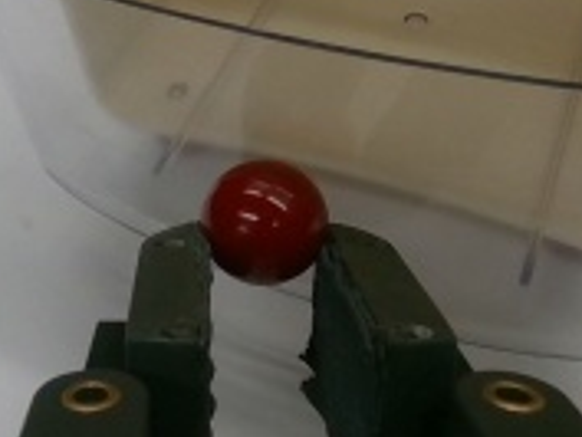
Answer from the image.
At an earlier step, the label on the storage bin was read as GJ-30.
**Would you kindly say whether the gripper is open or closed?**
The gripper is partly open, with its jaws apart and the ball between their tips.

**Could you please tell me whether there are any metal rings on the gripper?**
Yes, there are.

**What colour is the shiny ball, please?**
The shiny ball is red.

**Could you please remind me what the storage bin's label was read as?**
The storage bin's label was read as GJ-30.

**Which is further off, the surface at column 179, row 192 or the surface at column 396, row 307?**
the surface at column 179, row 192

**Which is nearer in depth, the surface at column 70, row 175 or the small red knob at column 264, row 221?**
the small red knob at column 264, row 221

